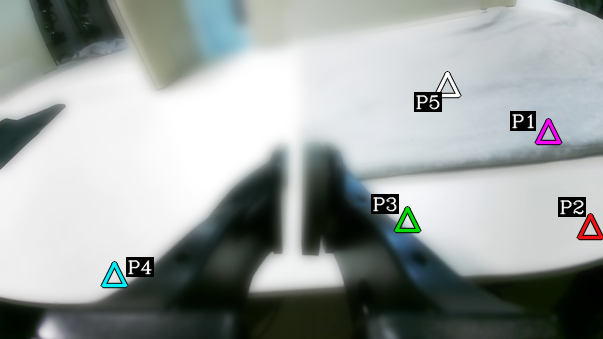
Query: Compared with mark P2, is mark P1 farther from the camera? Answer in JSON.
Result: {"estimate": true}
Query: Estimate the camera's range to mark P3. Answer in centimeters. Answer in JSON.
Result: {"estimate_cm": 18.5}
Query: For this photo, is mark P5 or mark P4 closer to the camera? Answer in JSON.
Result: {"estimate": "mark P4"}
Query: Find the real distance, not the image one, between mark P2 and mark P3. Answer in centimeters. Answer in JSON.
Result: {"estimate_cm": 10.8}
